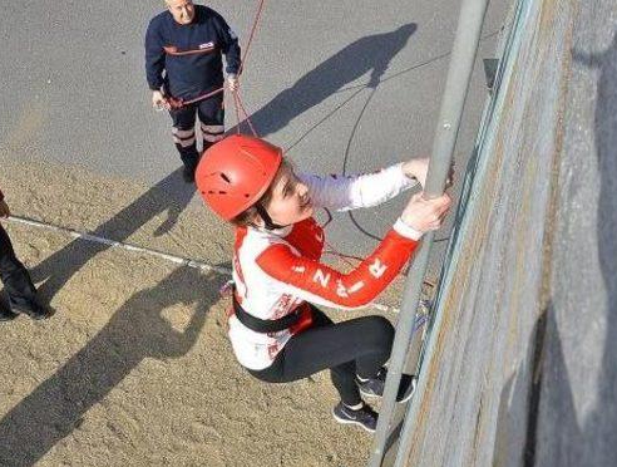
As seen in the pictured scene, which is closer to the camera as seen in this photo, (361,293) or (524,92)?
(524,92)

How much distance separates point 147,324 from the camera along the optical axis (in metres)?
5.91

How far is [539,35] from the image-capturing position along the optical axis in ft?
6.52

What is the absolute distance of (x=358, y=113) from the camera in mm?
7693

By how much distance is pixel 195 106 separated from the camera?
657 centimetres

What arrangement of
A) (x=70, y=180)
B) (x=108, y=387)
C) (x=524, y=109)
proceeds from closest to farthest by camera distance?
(x=524, y=109)
(x=108, y=387)
(x=70, y=180)

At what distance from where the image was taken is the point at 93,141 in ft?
24.5

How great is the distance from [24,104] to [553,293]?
770 cm

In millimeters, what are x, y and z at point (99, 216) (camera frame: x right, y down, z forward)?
(-1901, -154, 6696)

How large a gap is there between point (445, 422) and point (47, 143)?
6.22 meters

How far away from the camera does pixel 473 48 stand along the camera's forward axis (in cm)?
192

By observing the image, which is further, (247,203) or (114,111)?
(114,111)

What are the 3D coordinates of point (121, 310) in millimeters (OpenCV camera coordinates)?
(-1518, 624, 5979)

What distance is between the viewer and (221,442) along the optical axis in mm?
5292

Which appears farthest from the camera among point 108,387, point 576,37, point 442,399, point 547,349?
point 108,387

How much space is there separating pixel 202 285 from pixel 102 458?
1.59 metres

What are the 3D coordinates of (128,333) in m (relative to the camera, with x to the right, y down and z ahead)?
(-1.42, 0.79, 5.85)

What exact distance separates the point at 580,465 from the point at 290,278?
2320 mm

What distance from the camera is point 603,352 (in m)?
0.87

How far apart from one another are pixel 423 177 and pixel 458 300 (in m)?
0.69

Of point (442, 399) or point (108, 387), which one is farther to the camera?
point (108, 387)

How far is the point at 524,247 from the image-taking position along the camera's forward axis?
1413 mm

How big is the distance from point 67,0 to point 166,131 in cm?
311
